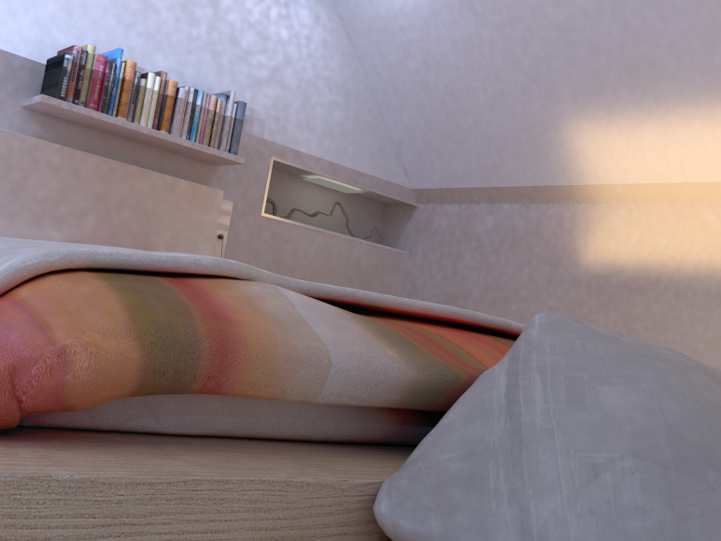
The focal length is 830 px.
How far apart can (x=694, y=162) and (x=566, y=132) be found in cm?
60

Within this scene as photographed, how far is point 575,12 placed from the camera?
11.1 ft

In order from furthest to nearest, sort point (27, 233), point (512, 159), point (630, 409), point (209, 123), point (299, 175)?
point (299, 175) > point (512, 159) > point (209, 123) > point (27, 233) > point (630, 409)

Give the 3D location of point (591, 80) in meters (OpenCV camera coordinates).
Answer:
(0.97, -0.80, 3.51)

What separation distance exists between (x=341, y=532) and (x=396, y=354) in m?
0.20

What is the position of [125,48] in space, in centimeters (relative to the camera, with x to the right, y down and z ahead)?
(-101, -96, 364)

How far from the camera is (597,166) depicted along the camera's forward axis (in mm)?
3738

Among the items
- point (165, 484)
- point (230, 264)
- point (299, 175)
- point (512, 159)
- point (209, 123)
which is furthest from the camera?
point (299, 175)

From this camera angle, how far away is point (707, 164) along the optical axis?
3.34 metres

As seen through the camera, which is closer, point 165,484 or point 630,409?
point 165,484

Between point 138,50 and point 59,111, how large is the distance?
523 mm

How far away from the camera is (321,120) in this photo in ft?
14.2

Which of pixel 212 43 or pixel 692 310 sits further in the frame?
pixel 212 43

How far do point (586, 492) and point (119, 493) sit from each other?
332 millimetres

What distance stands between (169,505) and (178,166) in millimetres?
3433

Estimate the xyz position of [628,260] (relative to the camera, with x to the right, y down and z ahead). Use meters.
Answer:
(1.19, -0.05, 3.68)

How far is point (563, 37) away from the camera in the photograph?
11.4ft

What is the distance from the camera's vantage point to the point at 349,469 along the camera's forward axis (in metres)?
0.67

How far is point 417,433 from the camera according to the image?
0.85 m

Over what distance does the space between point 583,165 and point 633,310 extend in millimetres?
703

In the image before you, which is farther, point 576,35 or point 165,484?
point 576,35

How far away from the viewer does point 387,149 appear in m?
4.63

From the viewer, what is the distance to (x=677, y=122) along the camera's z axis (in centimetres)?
333
